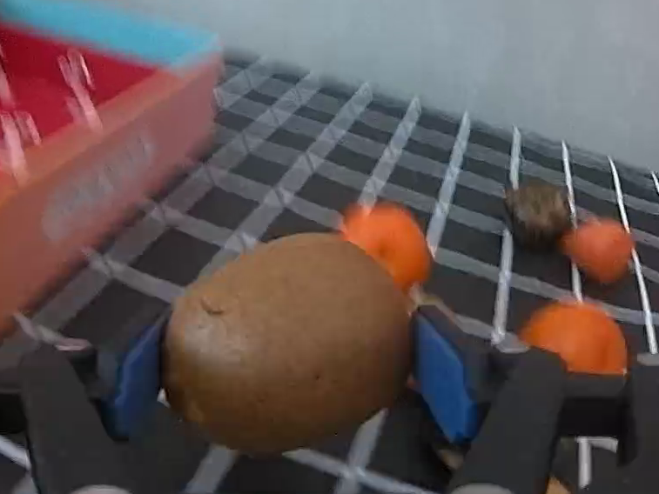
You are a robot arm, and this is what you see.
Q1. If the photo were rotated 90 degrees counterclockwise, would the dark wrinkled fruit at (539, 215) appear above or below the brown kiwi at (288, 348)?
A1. Above.

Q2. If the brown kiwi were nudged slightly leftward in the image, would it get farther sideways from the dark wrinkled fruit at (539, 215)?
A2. Yes.

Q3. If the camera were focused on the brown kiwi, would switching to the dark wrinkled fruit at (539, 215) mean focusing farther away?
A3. Yes.

